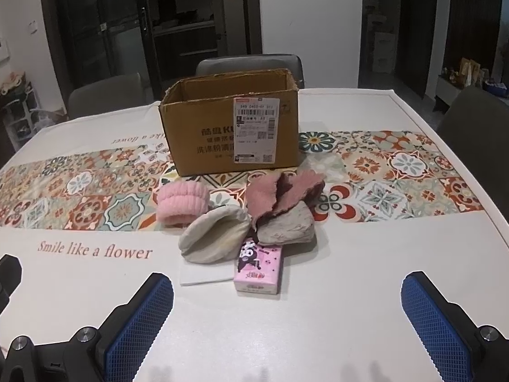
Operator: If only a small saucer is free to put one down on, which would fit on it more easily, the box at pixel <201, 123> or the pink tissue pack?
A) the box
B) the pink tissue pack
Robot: B) the pink tissue pack
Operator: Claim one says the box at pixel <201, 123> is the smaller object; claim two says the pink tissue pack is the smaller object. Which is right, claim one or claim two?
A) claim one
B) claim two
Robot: B) claim two
